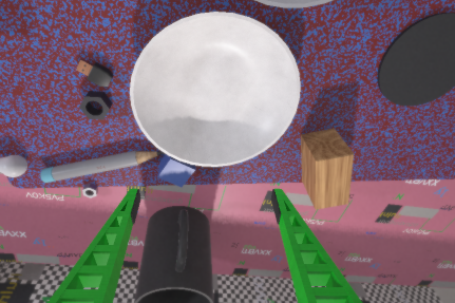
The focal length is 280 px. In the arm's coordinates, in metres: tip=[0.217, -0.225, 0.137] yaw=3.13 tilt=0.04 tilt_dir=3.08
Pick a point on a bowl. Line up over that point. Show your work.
Bowl: at (214, 89)
Where the gripper would land: (201, 89)
Gap right in the picture ≈ 0.014 m
Gap up in the picture ≈ 0.001 m
Picture right, in the arm's axes = (cos(yaw), sin(yaw)) = (cos(3.13), sin(3.13)) = (-1.000, 0.012)
Picture up, in the arm's axes = (-sin(yaw), cos(yaw)) = (-0.012, -1.000)
Move = gap right · picture right + gap up · picture up = 0.014 · (-1.000, 0.012) + 0.001 · (-0.012, -1.000) = (-0.014, -0.001) m
Goal = tip + move = (0.217, -0.225) + (-0.014, -0.001) = (0.203, -0.226) m
Length of the move = √((-0.014)² + (-0.001)²) = 0.014 m
Lined up already (within 0.02 m)? 0.014 < 0.02, so yes
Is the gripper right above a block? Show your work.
Block: at (174, 170)
Where the gripper would land: (201, 89)
Gap right in the picture ≈ -0.031 m
Gap up in the picture ≈ -0.084 m
Picture right, in the arm's axes = (cos(yaw), sin(yaw)) = (cos(3.13), sin(3.13)) = (-1.000, 0.012)
Picture up, in the arm's axes = (-sin(yaw), cos(yaw)) = (-0.012, -1.000)
Move = gap right · picture right + gap up · picture up = -0.031 · (-1.000, 0.012) + (-0.084) · (-0.012, -1.000) = (0.032, 0.084) m
Goal = tip + move = (0.217, -0.225) + (0.032, 0.084) = (0.249, -0.141) m
Length of the move = √(0.032² + 0.084²) = 0.090 m
Lined up (within 0.02 m)? 0.090 ≥ 0.02, so no
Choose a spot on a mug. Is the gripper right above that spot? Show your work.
Mug: at (172, 275)
Where the gripper would land: (201, 89)
Gap right in the picture ≈ -0.035 m
Gap up in the picture ≈ -0.176 m
Picture right, in the arm's axes = (cos(yaw), sin(yaw)) = (cos(3.13), sin(3.13)) = (-1.000, 0.012)
Picture up, in the arm's axes = (-sin(yaw), cos(yaw)) = (-0.012, -1.000)
Move = gap right · picture right + gap up · picture up = -0.035 · (-1.000, 0.012) + (-0.176) · (-0.012, -1.000) = (0.037, 0.176) m
Goal = tip + move = (0.217, -0.225) + (0.037, 0.176) = (0.254, -0.049) m
Length of the move = √(0.037² + 0.176²) = 0.180 m
Lined up (within 0.02 m)? 0.180 ≥ 0.02, so no
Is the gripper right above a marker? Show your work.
Marker: at (96, 165)
Where the gripper would land: (201, 89)
Gap right in the picture ≈ -0.121 m
Gap up in the picture ≈ -0.087 m
Picture right, in the arm's axes = (cos(yaw), sin(yaw)) = (cos(3.13), sin(3.13)) = (-1.000, 0.012)
Picture up, in the arm's axes = (-sin(yaw), cos(yaw)) = (-0.012, -1.000)
Move = gap right · picture right + gap up · picture up = -0.121 · (-1.000, 0.012) + (-0.087) · (-0.012, -1.000) = (0.122, 0.086) m
Goal = tip + move = (0.217, -0.225) + (0.122, 0.086) = (0.339, -0.139) m
Length of the move = √(0.122² + 0.086²) = 0.149 m
Lined up (within 0.02 m)? 0.149 ≥ 0.02, so no
